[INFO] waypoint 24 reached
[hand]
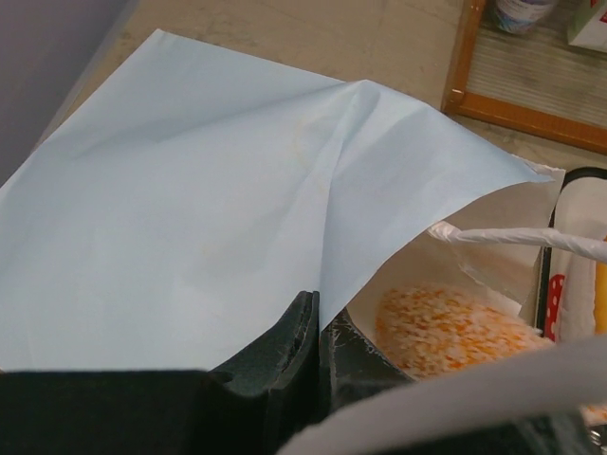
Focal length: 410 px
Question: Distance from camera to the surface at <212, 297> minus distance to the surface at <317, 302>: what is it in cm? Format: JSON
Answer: {"estimate_cm": 13.2}

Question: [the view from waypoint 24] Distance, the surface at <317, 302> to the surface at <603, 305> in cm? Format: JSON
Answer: {"estimate_cm": 26.0}

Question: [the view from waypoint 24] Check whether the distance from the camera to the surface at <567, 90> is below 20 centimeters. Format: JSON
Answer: {"estimate": false}

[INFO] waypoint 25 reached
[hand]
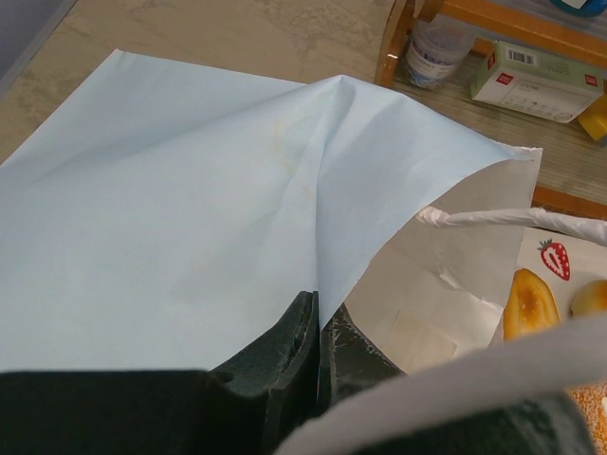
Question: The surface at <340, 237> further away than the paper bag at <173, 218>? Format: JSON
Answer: {"estimate": false}

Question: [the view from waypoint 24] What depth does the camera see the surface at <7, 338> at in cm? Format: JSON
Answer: {"estimate_cm": 26.8}

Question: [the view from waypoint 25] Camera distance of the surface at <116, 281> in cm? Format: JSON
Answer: {"estimate_cm": 25.4}

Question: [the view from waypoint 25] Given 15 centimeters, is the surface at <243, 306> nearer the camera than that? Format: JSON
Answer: {"estimate": false}

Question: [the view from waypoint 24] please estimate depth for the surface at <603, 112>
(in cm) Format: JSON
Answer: {"estimate_cm": 36.5}

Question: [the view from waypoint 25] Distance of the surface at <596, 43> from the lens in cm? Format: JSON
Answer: {"estimate_cm": 27.1}

